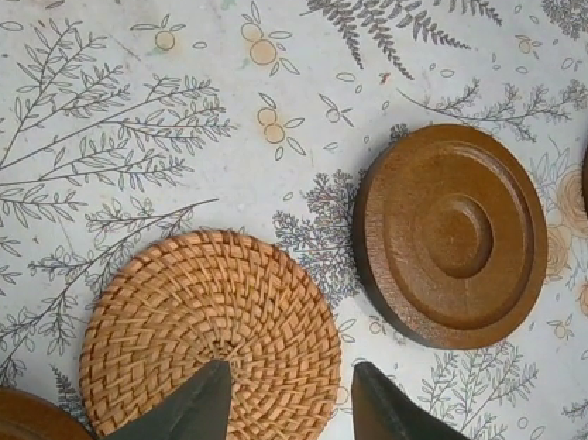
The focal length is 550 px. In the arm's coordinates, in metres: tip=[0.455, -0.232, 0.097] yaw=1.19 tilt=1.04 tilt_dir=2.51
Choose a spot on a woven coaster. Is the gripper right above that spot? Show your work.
Woven coaster: pixel (206, 295)
Going straight down, the gripper lands at: (212, 369)
Gap right in the image ≈ -0.004 m
Gap up in the image ≈ 0.030 m
Image right, in the arm's axes = (cos(yaw), sin(yaw)) = (cos(1.19), sin(1.19)) = (0.372, 0.928)
Image up, in the arm's axes = (-sin(yaw), cos(yaw)) = (-0.928, 0.372)
Move = gap right × image right + gap up × image up = -0.004 × (0.372, 0.928) + 0.030 × (-0.928, 0.372) = (-0.029, 0.007) m
Goal = tip + move = (0.455, -0.232) + (-0.029, 0.007) = (0.426, -0.225) m
Length of the move = √((-0.029)² + 0.007²) = 0.030 m
Lined up (within 0.02 m)? 0.030 ≥ 0.02, so no
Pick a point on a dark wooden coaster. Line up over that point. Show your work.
Dark wooden coaster: pixel (447, 223)
Going straight down, the gripper lands at: (212, 369)
Gap right in the image ≈ 0.113 m
Gap up in the image ≈ 0.070 m
Image right, in the arm's axes = (cos(yaw), sin(yaw)) = (cos(1.19), sin(1.19)) = (0.372, 0.928)
Image up, in the arm's axes = (-sin(yaw), cos(yaw)) = (-0.928, 0.372)
Move = gap right × image right + gap up × image up = 0.113 × (0.372, 0.928) + 0.070 × (-0.928, 0.372) = (-0.023, 0.131) m
Goal = tip + move = (0.455, -0.232) + (-0.023, 0.131) = (0.432, -0.101) m
Length of the move = √((-0.023)² + 0.131²) = 0.133 m
Lined up already (within 0.02 m)? 0.133 ≥ 0.02, so no
